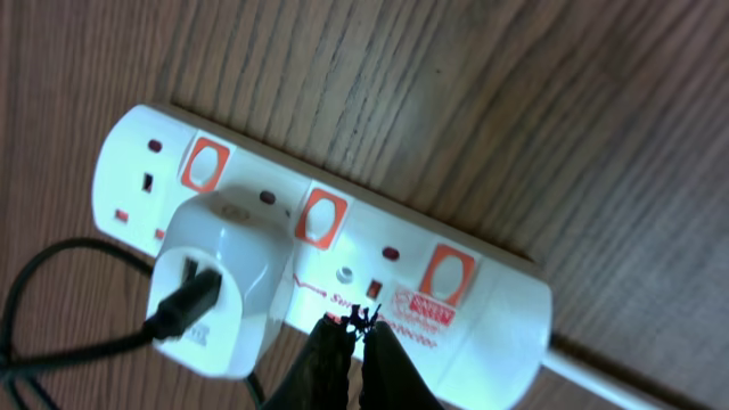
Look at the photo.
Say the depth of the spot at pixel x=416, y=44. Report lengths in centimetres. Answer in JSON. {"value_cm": 14.6}
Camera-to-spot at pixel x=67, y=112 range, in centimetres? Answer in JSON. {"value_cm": 19.3}
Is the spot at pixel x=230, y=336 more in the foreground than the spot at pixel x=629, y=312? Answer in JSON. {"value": true}
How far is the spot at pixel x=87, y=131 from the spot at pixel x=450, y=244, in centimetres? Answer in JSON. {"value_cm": 19.4}
